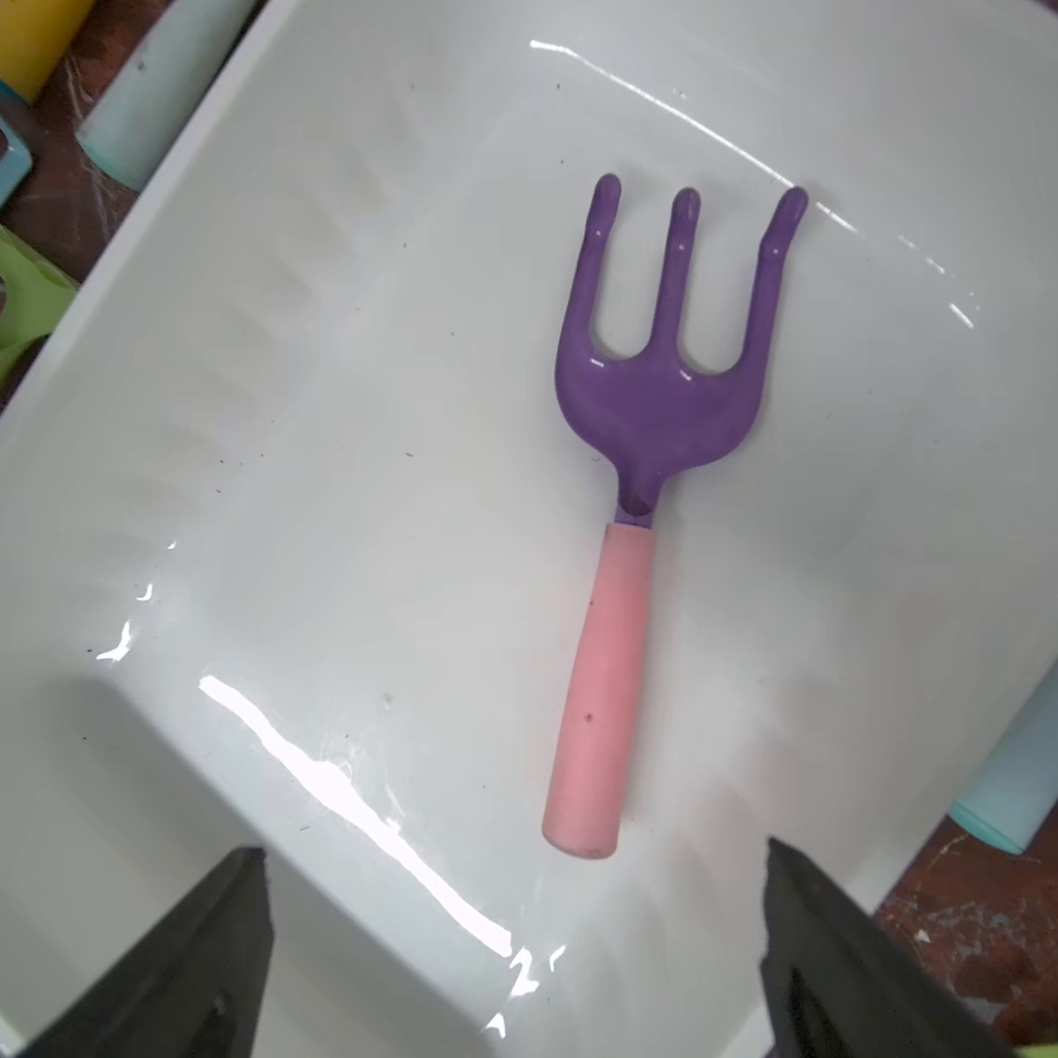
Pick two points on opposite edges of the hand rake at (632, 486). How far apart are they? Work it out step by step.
Real span ≈ 20.8 cm
Opposite edges: (549, 840), (699, 202)
Span in pixels = sqrt((699 - 549)^2 + (840 - 202)^2) = 655 px
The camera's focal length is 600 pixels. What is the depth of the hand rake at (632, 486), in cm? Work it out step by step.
Distance from the camera = focal length * real span / span in pixels = 600 * 20.8 / 655 = 19.1 cm
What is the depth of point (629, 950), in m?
0.191
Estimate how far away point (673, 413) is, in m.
0.204
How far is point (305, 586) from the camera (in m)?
0.228
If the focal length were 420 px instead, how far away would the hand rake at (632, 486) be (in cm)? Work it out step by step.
Distance from the camera = focal length * real span / span in pixels = 420 * 20.8 / 655 = 13.3 cm
